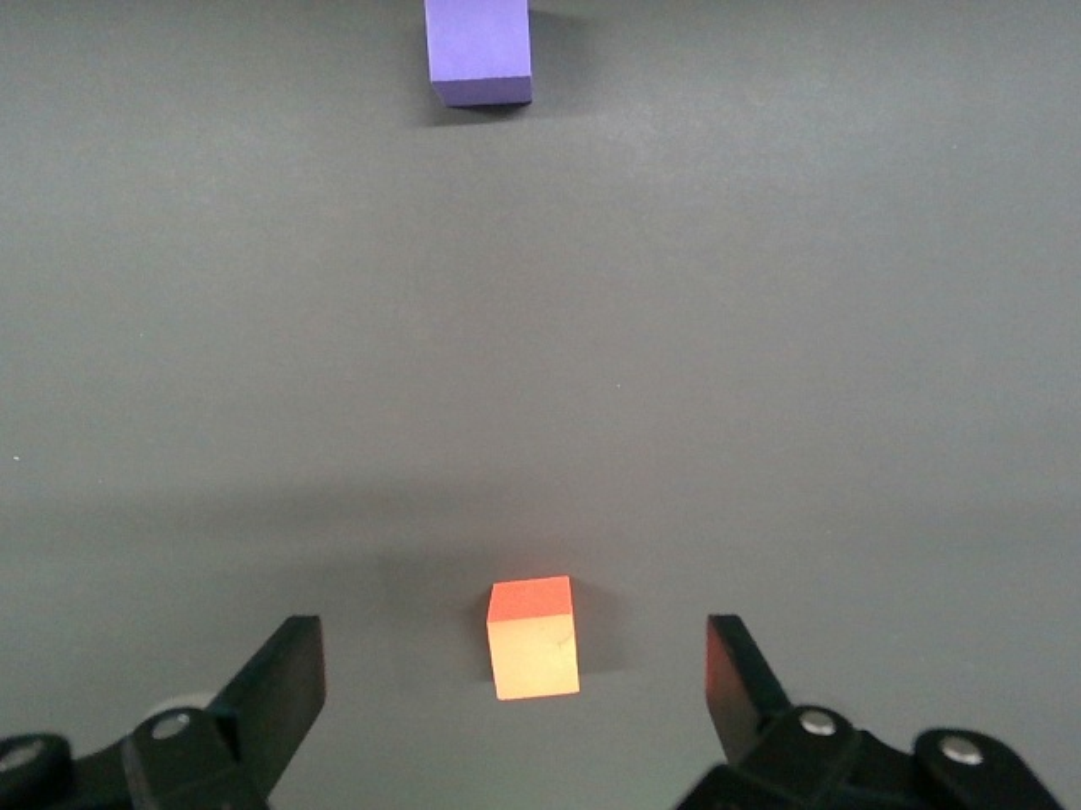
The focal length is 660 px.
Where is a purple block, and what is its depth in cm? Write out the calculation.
Pixel: (478, 37)
Edges: (429, 54), (529, 49)
Span in the image = √((529 - 429)² + (54 - 49)²) = 100 px
Physical span ≈ 6.0 cm
Depth = focal length · physical span / span in the image = 660 · 6.0 / 100 = 39.6 cm
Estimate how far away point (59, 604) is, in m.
0.520
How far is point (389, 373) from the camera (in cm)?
48.6
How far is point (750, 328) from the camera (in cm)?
48.0
